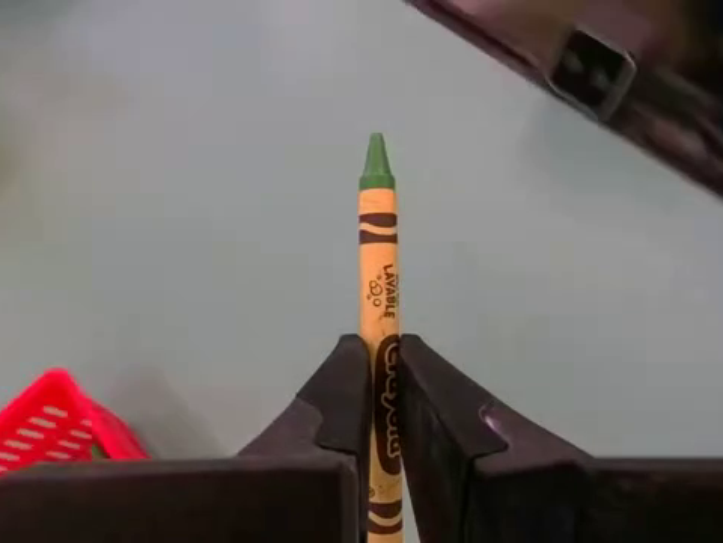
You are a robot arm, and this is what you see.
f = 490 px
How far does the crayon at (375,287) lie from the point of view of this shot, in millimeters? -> 97mm
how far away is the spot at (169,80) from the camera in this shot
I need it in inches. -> 13.9in
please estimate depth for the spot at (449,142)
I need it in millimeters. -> 303mm
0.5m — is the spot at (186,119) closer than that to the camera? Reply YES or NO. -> YES
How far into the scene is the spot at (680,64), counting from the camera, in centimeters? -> 28.4cm
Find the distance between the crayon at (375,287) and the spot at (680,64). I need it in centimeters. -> 28.4cm
